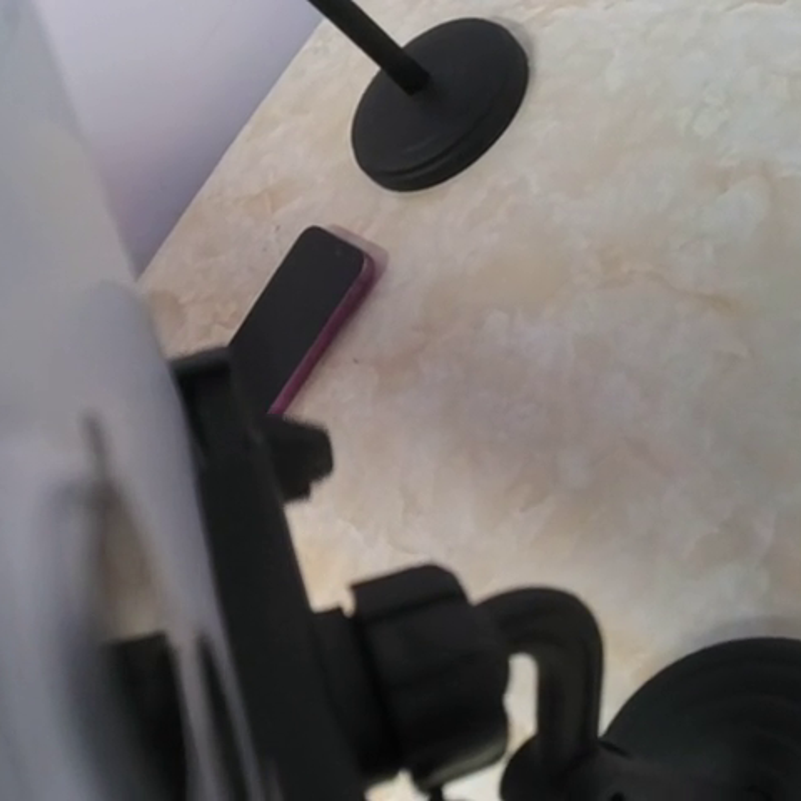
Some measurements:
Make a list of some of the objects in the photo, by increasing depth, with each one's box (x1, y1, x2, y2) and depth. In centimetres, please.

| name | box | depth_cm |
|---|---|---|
| black round stand | [352, 18, 529, 192] | 43.1 |
| black smartphone | [230, 227, 377, 414] | 46.0 |

